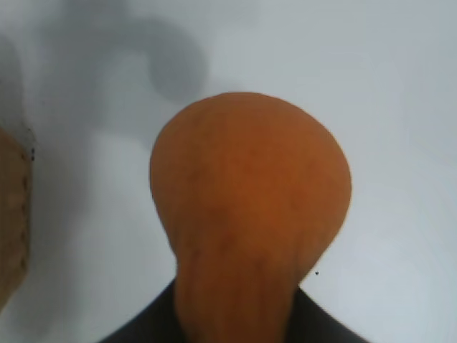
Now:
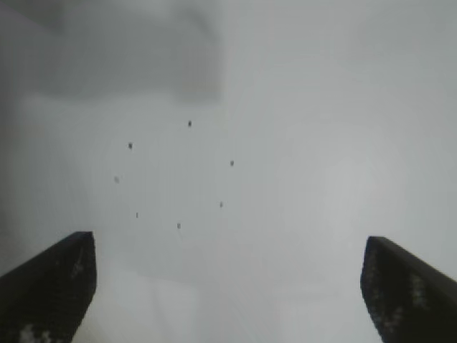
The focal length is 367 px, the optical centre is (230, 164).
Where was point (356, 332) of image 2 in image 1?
out of view
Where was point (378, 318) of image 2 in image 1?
on the gripper
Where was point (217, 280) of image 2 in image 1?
out of view
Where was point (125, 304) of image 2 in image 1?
out of view
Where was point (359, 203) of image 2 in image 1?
out of view
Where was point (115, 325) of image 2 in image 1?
out of view
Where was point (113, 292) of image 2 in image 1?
out of view
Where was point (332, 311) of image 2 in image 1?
out of view
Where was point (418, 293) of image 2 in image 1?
on the gripper
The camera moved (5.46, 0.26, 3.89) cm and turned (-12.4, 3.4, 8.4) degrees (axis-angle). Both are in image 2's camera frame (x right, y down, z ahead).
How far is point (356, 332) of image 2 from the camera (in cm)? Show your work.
In image 1: out of view, so can't triangulate
Estimated depth ≈ 32.7 cm
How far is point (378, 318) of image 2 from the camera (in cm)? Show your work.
In image 1: it moves with the camera, so can't triangulate
Estimated depth ≈ 11.2 cm
